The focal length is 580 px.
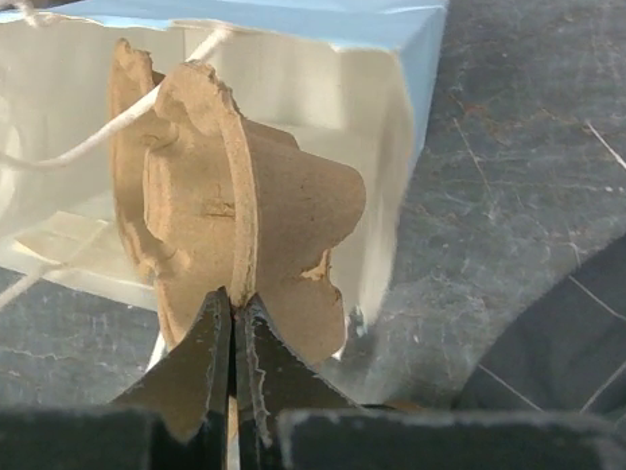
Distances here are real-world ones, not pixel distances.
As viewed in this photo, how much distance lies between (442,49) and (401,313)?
20.8 cm

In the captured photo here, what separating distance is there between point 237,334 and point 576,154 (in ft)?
1.267

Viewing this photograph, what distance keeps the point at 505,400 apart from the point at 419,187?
16.8cm

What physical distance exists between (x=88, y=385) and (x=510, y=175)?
16.98 inches

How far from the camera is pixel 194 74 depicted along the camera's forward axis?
0.501 ft

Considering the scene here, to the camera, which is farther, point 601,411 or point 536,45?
point 536,45

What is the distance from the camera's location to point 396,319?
0.469 metres

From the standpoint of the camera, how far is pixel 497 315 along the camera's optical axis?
0.446 m

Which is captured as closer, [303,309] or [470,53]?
[303,309]

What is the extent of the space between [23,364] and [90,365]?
91 mm

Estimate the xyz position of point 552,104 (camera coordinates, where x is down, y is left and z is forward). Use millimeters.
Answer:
(-94, -171, 442)

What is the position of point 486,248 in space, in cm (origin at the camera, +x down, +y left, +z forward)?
(1.0, -12.7, 45.1)

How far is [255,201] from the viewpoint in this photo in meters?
0.126

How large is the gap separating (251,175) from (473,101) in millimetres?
368

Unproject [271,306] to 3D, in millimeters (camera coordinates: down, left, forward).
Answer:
(18, 11, 147)

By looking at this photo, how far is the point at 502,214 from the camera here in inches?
17.67

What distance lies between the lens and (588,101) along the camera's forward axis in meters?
0.435

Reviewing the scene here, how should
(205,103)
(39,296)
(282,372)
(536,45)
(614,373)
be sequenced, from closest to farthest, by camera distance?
(282,372)
(205,103)
(614,373)
(536,45)
(39,296)

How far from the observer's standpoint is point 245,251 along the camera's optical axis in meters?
0.129

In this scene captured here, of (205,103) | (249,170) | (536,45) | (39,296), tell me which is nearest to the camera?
(249,170)

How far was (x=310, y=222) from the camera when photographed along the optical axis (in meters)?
0.156

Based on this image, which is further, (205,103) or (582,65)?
(582,65)

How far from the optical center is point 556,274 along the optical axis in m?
0.436
